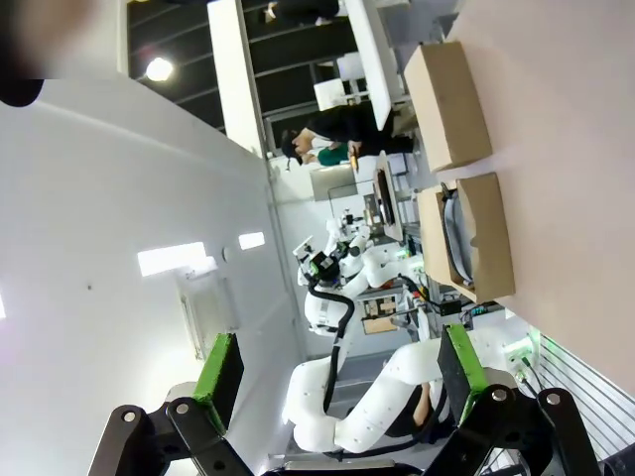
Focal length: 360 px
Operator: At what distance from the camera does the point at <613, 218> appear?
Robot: Depth: 11.9 in.
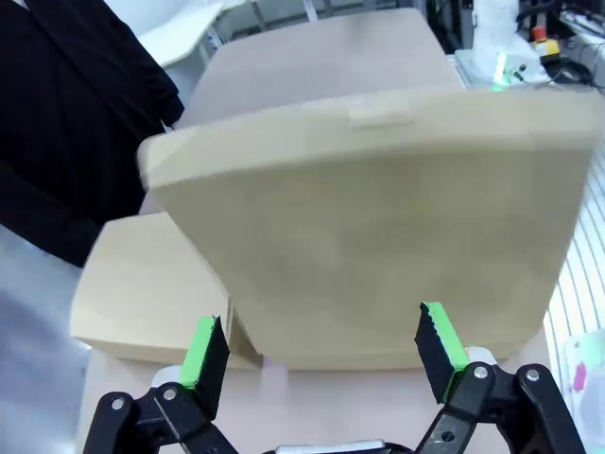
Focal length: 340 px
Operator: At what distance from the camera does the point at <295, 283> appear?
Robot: Depth: 9.0 in.
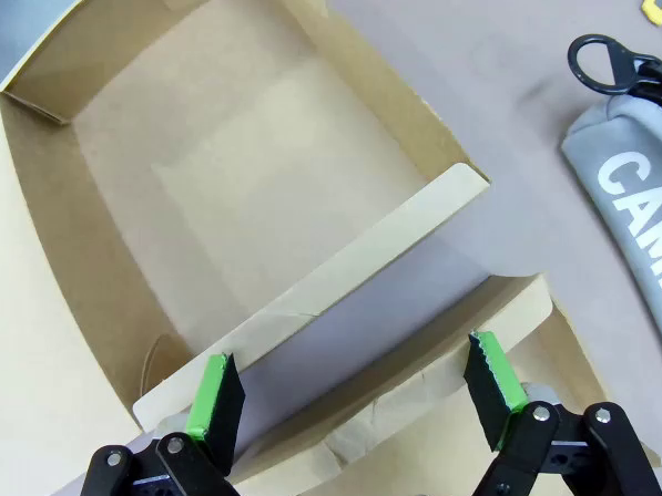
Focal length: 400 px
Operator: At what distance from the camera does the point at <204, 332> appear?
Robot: Depth: 10.0 in.
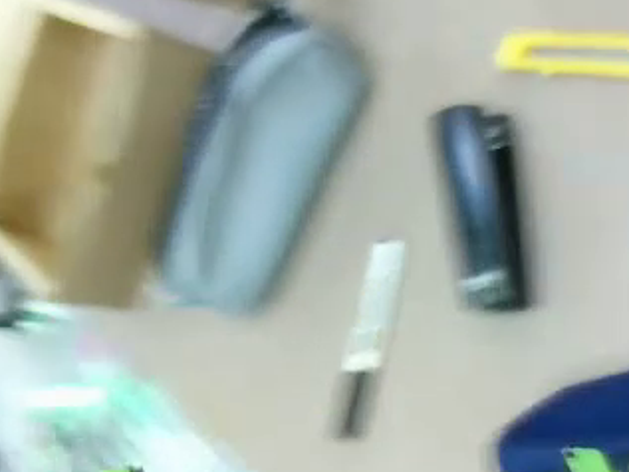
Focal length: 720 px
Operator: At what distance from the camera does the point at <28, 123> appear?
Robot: Depth: 27.2 in.
